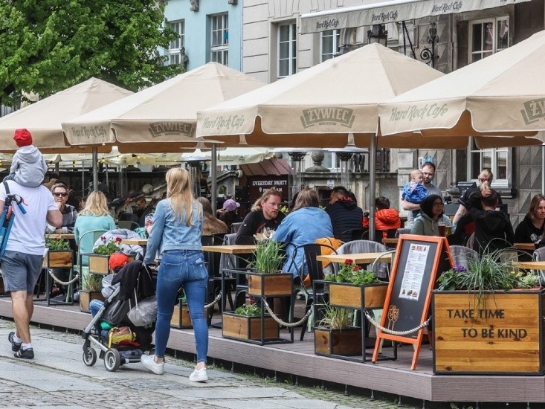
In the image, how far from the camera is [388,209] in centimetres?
1773

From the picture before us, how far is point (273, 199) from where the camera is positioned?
579 inches

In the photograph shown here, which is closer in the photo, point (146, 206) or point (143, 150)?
point (143, 150)

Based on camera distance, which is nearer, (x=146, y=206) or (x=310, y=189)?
(x=310, y=189)

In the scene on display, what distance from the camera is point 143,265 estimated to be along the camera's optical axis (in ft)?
38.4

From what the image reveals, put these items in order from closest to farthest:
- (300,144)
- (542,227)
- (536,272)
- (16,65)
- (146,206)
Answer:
(536,272)
(542,227)
(300,144)
(146,206)
(16,65)

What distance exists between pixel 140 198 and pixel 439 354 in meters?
15.2

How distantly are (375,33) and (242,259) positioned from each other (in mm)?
10703

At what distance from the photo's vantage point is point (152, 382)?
442 inches

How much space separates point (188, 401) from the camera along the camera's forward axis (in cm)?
1023

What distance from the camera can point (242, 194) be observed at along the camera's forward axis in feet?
103

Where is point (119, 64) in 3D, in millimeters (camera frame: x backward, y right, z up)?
(-34706, -4145, 3793)

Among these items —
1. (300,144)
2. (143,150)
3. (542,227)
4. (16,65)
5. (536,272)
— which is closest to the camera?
(536,272)

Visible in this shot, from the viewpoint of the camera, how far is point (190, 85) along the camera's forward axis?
16.9 meters

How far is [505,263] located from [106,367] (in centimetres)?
394

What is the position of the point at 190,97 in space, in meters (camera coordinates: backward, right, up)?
(-16.60, -1.06, 1.38)

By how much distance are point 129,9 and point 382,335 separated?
2526cm

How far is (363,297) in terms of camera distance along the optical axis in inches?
421

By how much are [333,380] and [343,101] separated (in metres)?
3.40

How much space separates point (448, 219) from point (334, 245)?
14.8ft

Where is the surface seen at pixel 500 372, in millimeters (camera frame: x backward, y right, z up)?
(-9899, 1759, -1302)

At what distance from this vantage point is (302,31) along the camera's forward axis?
25248 mm

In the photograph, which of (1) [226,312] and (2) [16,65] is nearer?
(1) [226,312]
